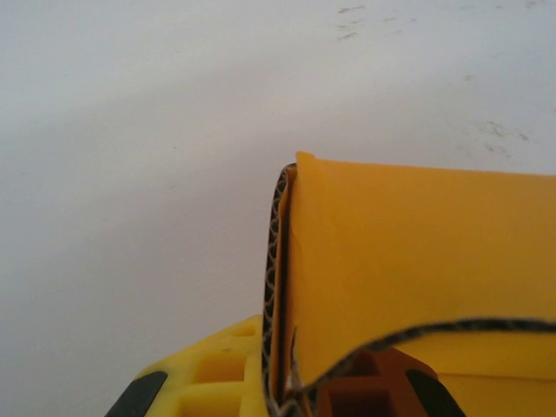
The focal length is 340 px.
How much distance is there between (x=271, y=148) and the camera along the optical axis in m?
0.18

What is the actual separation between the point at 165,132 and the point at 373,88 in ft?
0.42

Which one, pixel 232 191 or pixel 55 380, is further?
pixel 232 191

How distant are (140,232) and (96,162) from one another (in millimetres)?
48

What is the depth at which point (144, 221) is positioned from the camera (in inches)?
6.28

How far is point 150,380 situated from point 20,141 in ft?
0.57

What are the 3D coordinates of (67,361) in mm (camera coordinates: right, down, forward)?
(-80, 59, 130)

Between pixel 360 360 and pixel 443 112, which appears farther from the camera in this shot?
pixel 443 112

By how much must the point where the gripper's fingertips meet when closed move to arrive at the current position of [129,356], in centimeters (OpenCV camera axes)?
(-5.9, 2.3, 3.9)

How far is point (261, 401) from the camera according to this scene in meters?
0.06

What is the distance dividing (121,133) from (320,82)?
120mm

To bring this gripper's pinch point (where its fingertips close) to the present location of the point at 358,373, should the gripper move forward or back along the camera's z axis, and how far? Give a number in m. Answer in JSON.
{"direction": "back", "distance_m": 0.023}

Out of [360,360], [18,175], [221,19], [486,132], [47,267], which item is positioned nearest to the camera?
[360,360]

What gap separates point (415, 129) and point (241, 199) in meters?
0.11

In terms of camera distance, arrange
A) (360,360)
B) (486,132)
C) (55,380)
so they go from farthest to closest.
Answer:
(486,132) → (55,380) → (360,360)

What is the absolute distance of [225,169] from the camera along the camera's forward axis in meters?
0.18

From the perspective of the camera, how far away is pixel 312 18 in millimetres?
239

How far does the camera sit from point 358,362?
0.07 metres

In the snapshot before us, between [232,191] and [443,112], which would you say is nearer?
[232,191]

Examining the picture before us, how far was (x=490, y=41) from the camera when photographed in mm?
236

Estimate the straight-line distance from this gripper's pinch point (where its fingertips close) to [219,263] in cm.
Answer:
6.5

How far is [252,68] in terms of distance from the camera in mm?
212

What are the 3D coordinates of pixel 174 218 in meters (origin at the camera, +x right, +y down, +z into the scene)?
(-0.048, 0.005, 0.161)

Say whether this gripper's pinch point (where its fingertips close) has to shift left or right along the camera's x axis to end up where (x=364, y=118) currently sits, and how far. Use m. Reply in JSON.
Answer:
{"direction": "right", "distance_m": 0.050}

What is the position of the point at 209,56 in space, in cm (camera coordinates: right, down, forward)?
(-4.2, -9.7, 21.6)

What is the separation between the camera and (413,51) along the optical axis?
0.747ft

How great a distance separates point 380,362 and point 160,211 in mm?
126
